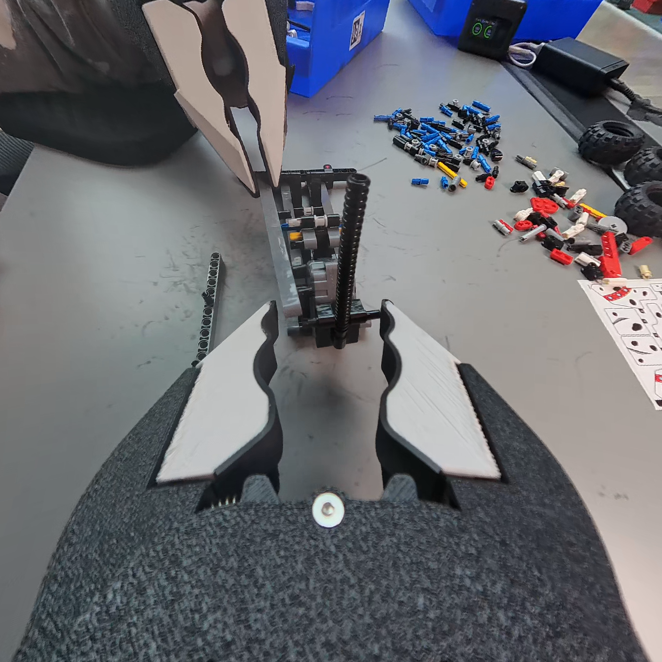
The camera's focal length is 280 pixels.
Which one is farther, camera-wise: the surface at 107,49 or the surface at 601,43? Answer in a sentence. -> I think the surface at 601,43.
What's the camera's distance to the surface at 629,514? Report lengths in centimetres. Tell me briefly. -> 15.3 centimetres or so.
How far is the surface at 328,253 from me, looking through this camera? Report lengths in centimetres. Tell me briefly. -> Estimated at 17.8 centimetres.
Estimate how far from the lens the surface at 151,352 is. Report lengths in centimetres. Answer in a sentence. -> That's 17.6 centimetres.
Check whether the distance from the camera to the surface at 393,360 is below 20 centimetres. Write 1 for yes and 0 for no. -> 1
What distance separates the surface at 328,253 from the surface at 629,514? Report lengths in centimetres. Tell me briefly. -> Around 22.6 centimetres.
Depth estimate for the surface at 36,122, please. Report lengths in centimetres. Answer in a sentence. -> It's roughly 24.7 centimetres from the lens.
